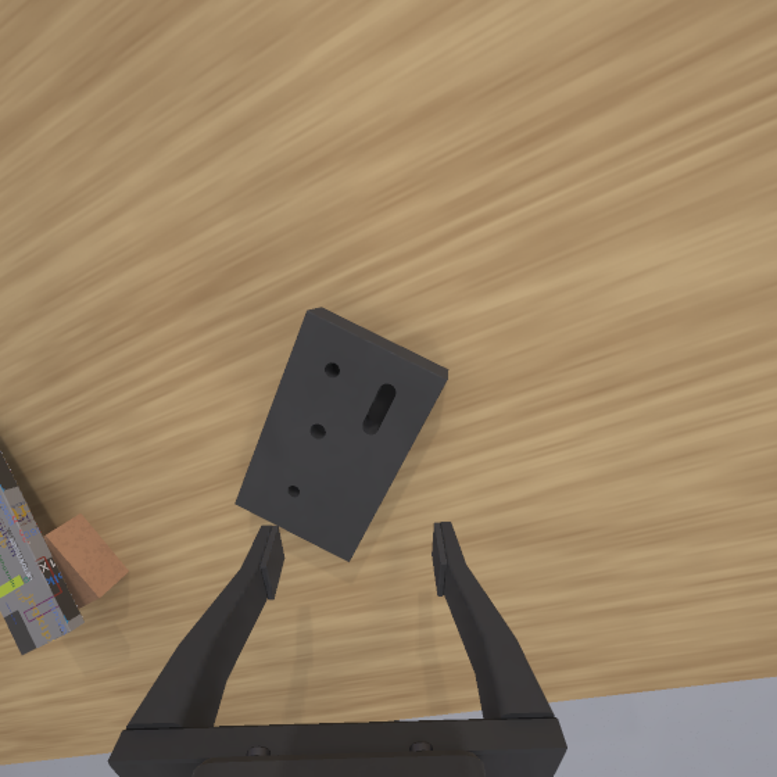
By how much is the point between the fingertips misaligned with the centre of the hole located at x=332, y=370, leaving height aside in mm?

59

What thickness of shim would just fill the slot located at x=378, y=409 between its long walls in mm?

7

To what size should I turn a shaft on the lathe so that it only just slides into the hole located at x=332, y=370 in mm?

6

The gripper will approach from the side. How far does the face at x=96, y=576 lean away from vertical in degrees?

0

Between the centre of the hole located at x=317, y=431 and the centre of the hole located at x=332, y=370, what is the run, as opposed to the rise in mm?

28

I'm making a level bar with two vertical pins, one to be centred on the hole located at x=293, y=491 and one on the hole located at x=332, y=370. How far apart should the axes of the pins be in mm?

61

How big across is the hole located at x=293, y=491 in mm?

6

